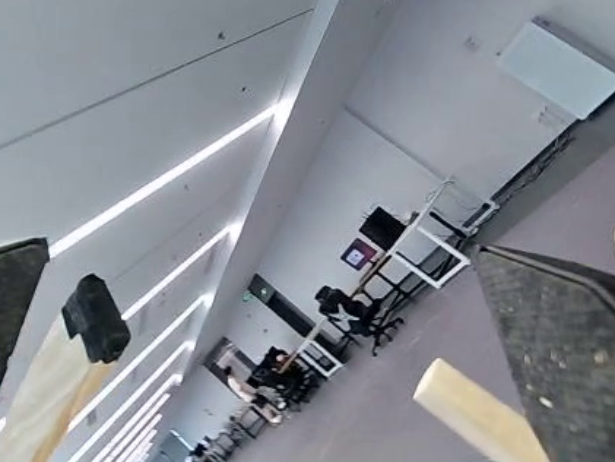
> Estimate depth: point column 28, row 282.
Approximately 0.08 metres
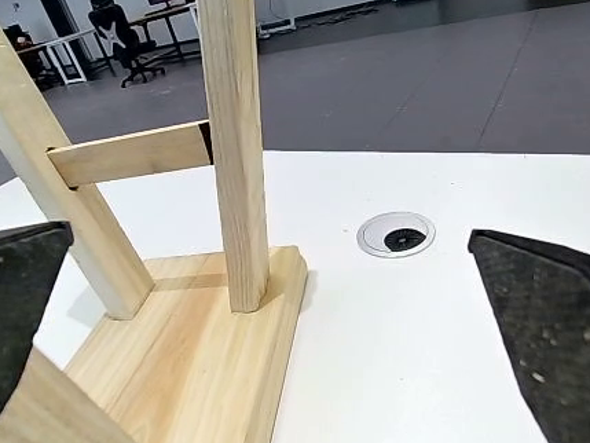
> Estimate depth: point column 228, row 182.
Approximately 0.23 metres
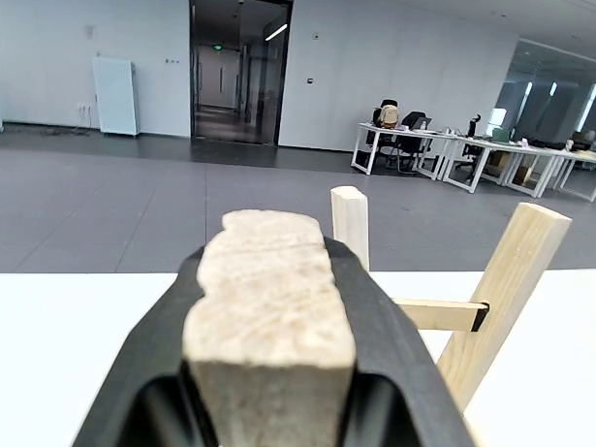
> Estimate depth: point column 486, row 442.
Approximately 0.30 metres
